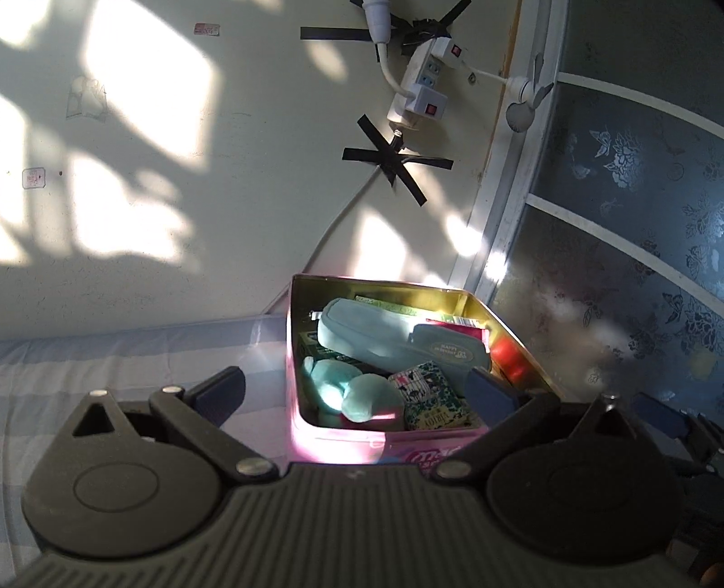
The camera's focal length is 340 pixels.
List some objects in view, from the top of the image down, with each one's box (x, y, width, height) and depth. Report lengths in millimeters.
1. black tape: [439, 0, 33, 29]; 407 mm
2. black tape: [300, 27, 72, 15]; 330 mm
3. white power strip: [387, 38, 77, 91]; 395 mm
4. small white fan: [467, 53, 87, 80]; 390 mm
5. black tape: [342, 115, 111, 91]; 482 mm
6. pink metal tin box: [286, 275, 276, 196]; 239 mm
7. light blue pencil case: [317, 299, 174, 97]; 386 mm
8. teal plush toy: [303, 356, 101, 70]; 291 mm

